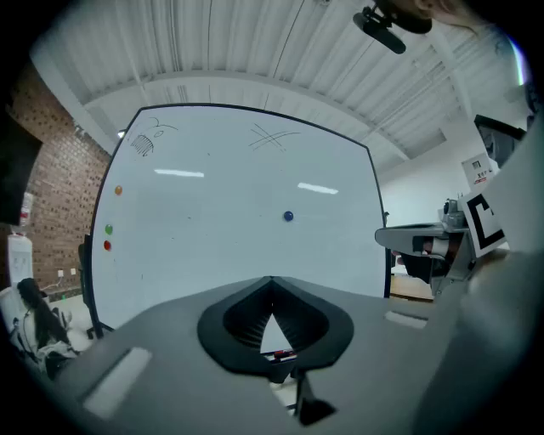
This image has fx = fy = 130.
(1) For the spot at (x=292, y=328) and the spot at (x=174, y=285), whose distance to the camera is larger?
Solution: My answer is the spot at (x=174, y=285).
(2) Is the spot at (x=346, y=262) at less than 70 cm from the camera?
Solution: yes
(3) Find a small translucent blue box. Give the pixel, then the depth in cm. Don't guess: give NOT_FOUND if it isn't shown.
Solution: NOT_FOUND
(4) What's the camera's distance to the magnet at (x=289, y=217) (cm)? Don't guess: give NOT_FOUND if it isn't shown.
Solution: Roughly 37.7 cm.
